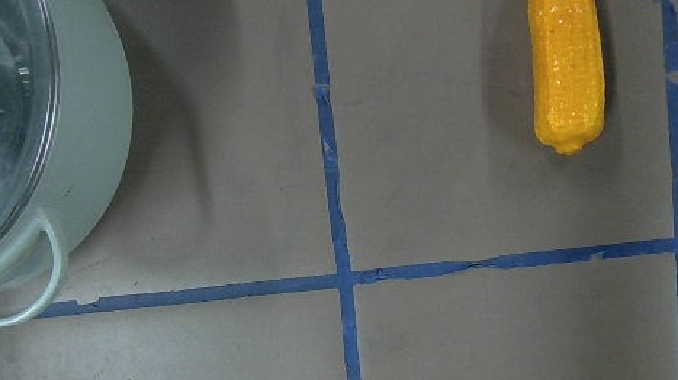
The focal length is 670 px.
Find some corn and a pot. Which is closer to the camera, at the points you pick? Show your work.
Corn: at (568, 42), depth ≈ 41.3 cm
Pot: at (92, 102), depth ≈ 36.1 cm
Compare the depths: 36.1 < 41.3
Closer to the camera: pot
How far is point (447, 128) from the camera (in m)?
0.46
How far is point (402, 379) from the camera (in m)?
0.48
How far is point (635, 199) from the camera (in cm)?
46.3
